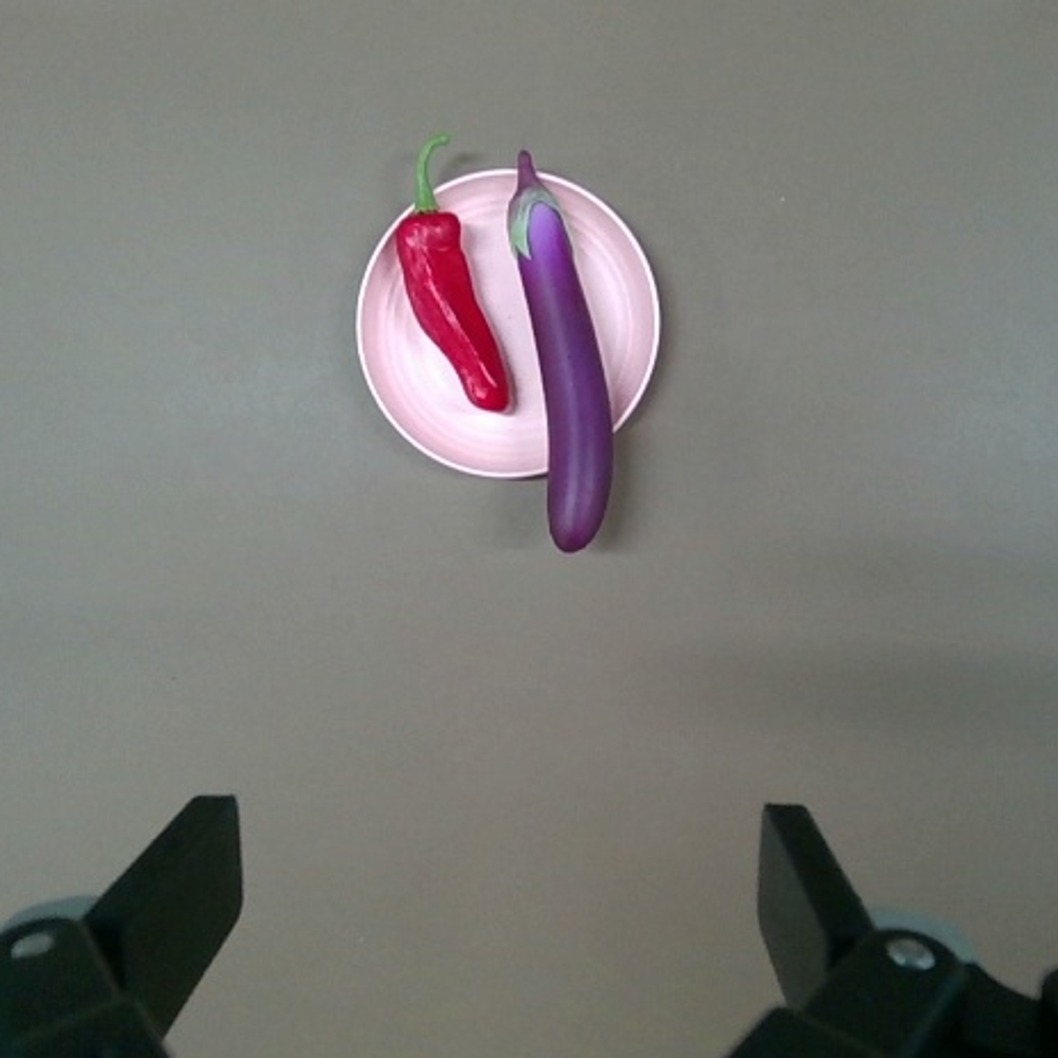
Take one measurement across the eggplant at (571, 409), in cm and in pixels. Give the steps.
Real size: about 22.9 cm
Endpoints: (540, 178), (590, 542)
Apparent size = sqrt((590 - 540)^2 + (542 - 178)^2) = 367 px
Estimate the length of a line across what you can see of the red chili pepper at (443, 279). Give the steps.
Real size: about 14.8 cm
Endpoints: (417, 175), (475, 405)
Apparent size = sqrt((475 - 417)^2 + (405 - 175)^2) = 237 px
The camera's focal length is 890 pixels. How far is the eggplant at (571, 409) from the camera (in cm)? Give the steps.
Distance = focal length * real size / apparent size = 890 * 22.9 / 367 = 55.5 cm
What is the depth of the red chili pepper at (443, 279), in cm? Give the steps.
Distance = focal length * real size / apparent size = 890 * 14.8 / 237 = 55.6 cm
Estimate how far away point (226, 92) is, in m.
0.60
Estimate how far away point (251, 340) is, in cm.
61.3
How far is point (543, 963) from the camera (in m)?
0.63
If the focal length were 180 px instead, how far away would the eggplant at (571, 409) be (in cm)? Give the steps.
Distance = focal length * real size / apparent size = 180 * 22.9 / 367 = 11.2 cm
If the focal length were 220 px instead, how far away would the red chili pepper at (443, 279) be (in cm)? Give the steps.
Distance = focal length * real size / apparent size = 220 * 14.8 / 237 = 13.7 cm
